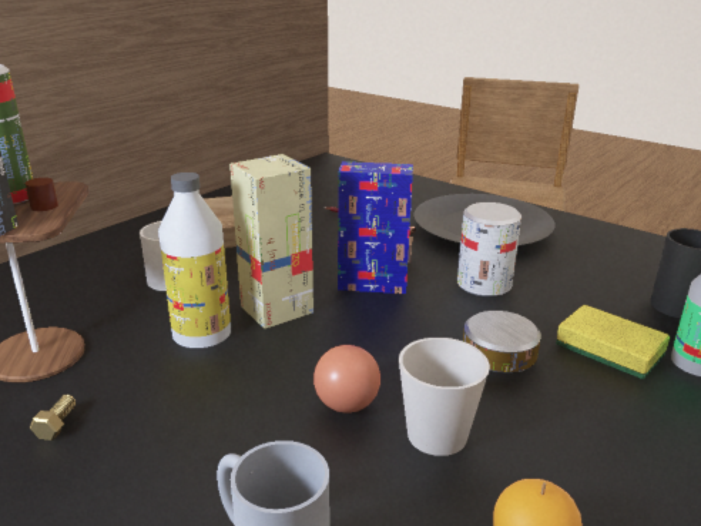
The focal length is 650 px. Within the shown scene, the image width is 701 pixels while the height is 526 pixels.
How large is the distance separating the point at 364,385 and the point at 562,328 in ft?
0.896

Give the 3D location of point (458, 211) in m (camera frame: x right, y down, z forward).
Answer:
(0.187, -0.089, 1.137)

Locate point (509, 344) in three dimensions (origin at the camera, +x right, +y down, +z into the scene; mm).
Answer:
(172, 88, 707)

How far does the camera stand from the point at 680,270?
0.806 meters

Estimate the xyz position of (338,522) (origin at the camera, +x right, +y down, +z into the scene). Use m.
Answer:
(-0.010, 0.213, 0.531)

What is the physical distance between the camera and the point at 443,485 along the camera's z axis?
1.866 feet

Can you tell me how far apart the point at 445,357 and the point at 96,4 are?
2.416 feet

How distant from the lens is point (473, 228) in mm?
838

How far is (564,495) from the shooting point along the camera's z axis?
0.487 metres

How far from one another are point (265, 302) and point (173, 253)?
13.2 centimetres

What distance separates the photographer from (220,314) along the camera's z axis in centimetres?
75.4

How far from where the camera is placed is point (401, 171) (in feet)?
2.663

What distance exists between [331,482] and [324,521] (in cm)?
13.9

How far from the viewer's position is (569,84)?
7.842 feet

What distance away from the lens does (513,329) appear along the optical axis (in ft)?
2.406

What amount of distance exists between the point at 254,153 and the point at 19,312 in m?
0.592

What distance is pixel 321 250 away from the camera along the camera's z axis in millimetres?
1001
